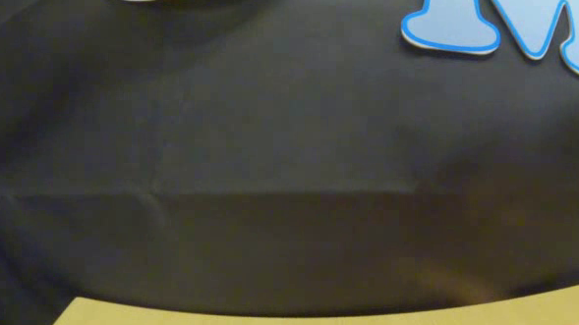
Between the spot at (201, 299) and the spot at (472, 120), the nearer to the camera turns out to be the spot at (472, 120).
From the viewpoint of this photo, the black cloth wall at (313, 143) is 13.2 inches away.
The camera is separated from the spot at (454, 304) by 13.4 inches.
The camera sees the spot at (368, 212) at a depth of 13.1 inches.
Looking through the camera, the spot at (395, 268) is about 13.3 inches away.
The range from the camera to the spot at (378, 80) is 12.8 inches.
